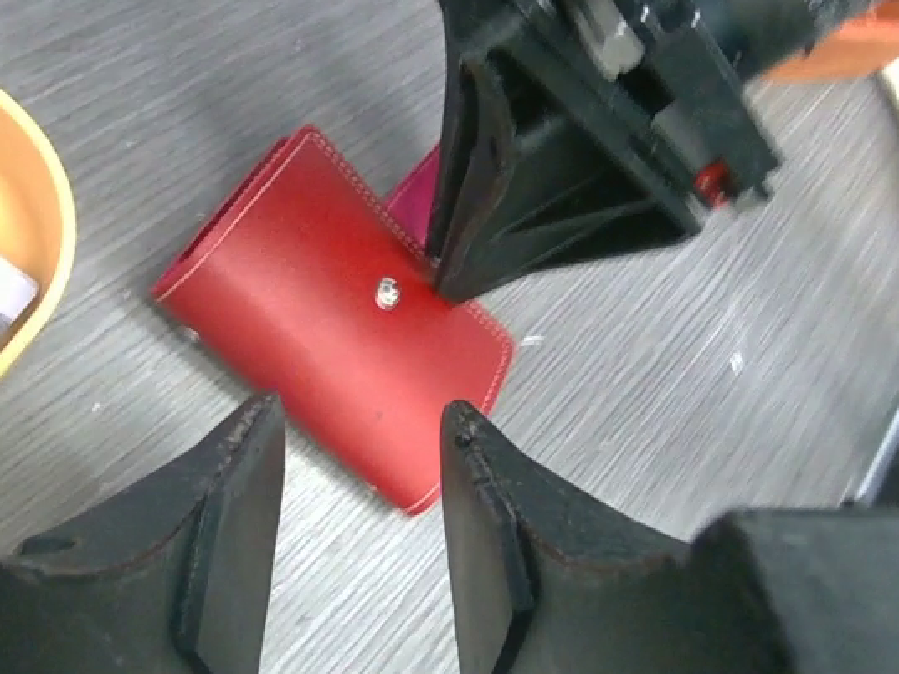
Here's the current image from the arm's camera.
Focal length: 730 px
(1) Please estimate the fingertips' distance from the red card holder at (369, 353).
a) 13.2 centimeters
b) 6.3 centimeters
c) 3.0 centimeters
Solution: b)
